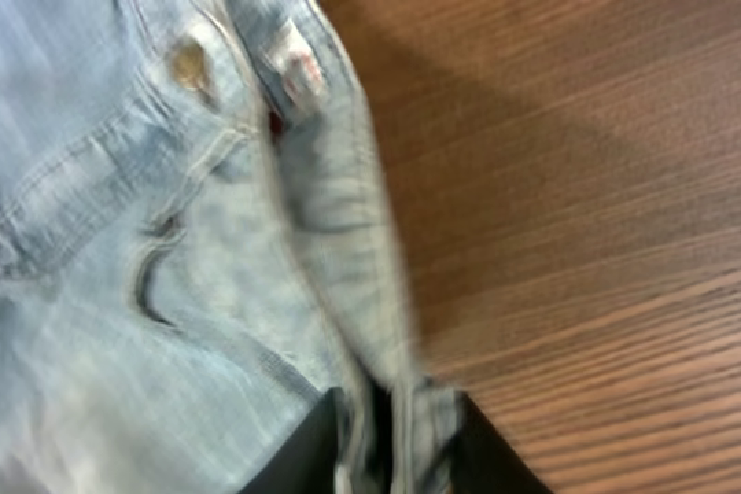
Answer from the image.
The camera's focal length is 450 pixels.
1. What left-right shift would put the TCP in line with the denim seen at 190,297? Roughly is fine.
left 4 in
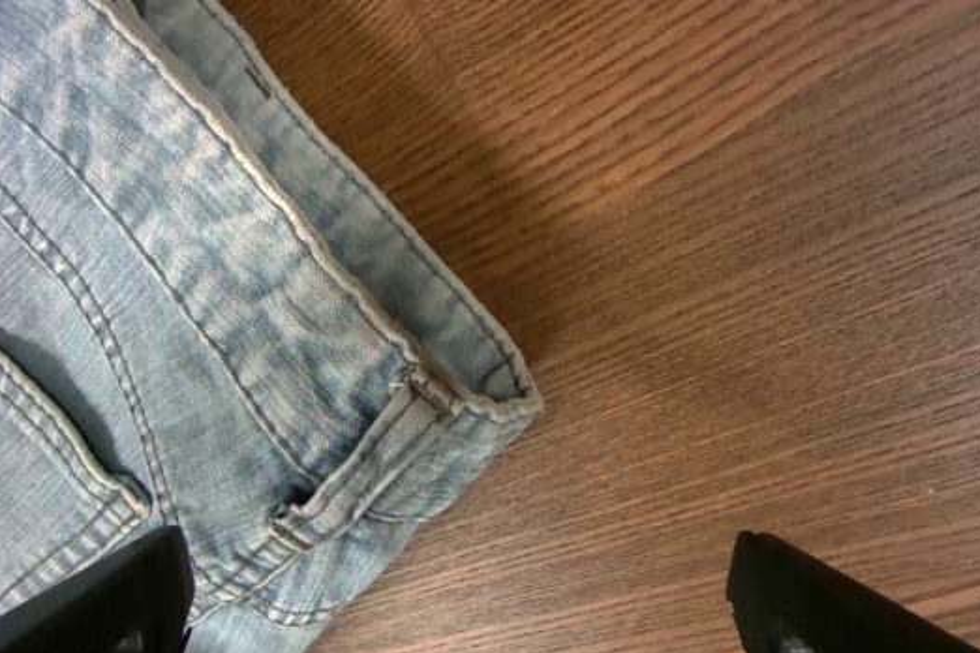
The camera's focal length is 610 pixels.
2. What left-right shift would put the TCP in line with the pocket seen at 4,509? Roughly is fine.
left 5 in
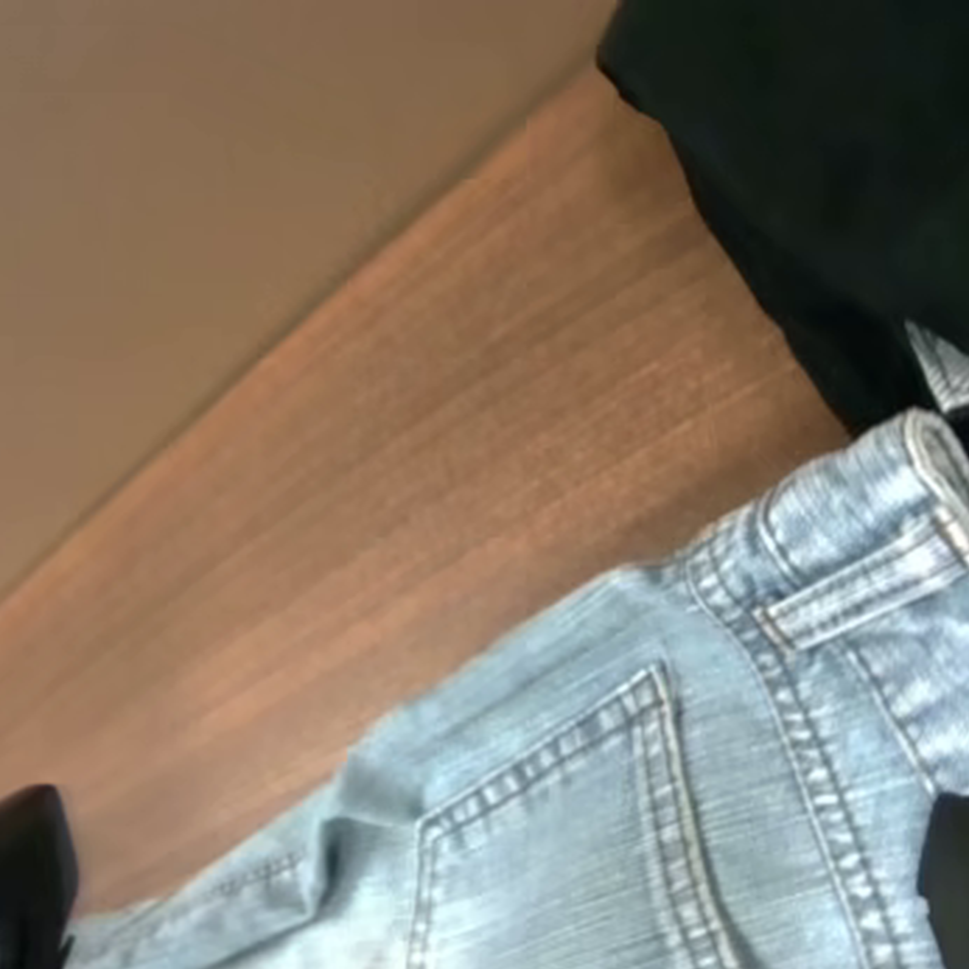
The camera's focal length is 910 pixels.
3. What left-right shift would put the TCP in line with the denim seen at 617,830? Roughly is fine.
right 1 in
